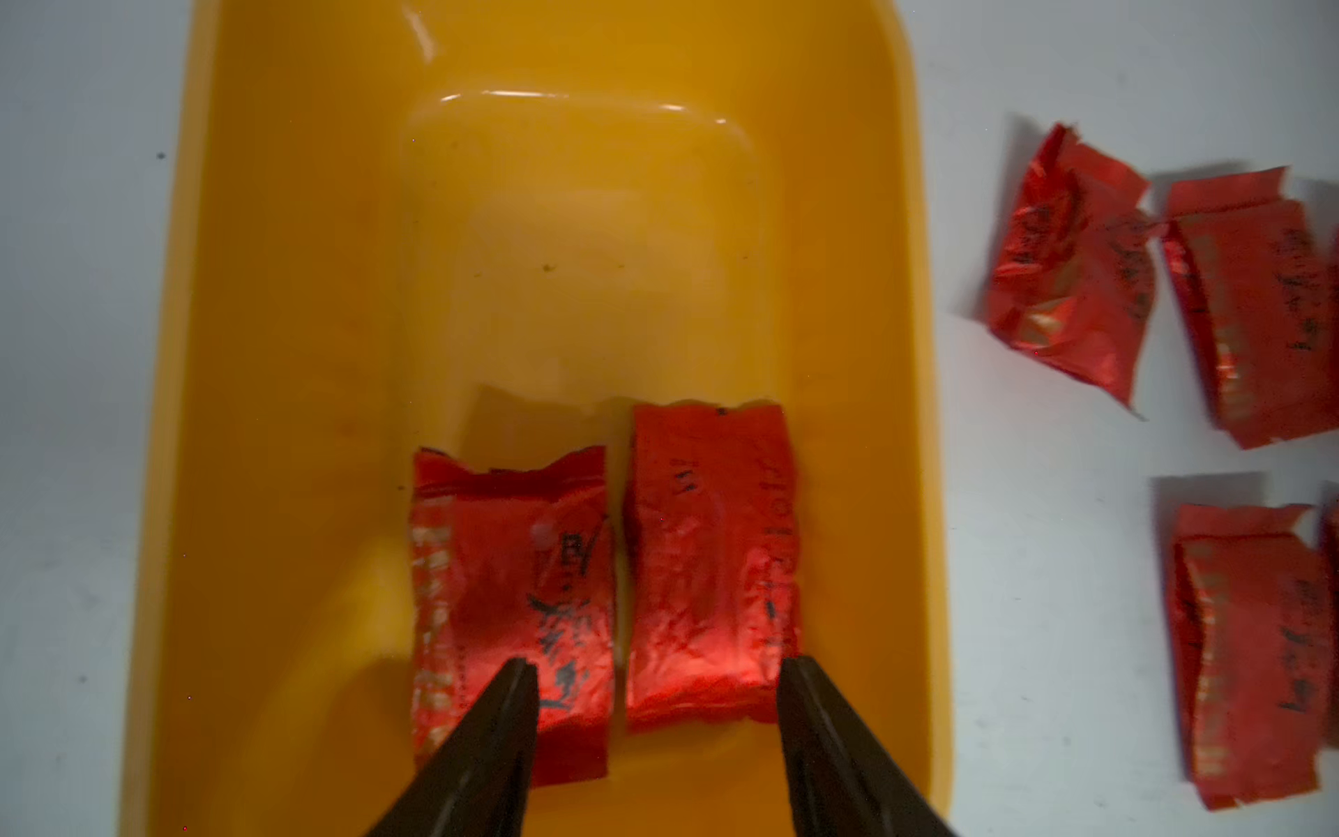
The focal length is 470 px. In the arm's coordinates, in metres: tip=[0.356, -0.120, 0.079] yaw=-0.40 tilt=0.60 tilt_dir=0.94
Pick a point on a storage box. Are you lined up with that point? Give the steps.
Storage box: at (580, 254)
Where the gripper would land if lowered straight down: (641, 612)
Error right in the image ≈ -0.019 m
Error up in the image ≈ 0.110 m
Image right, in the arm's axes = (cos(yaw), sin(yaw)) = (cos(-0.40), sin(-0.40)) = (0.921, -0.389)
Image up, in the arm's axes = (-sin(yaw), cos(yaw)) = (0.389, 0.921)
Move = error right × image right + error up × image up = -0.019 × (0.921, -0.389) + 0.110 × (0.389, 0.921) = (0.025, 0.109) m
Target = tip + move = (0.356, -0.120) + (0.025, 0.109) = (0.381, -0.011) m
Distance to move = √(0.025² + 0.109²) = 0.112 m
Lined up (within 0.02 m)? 0.112 ≥ 0.02, so no
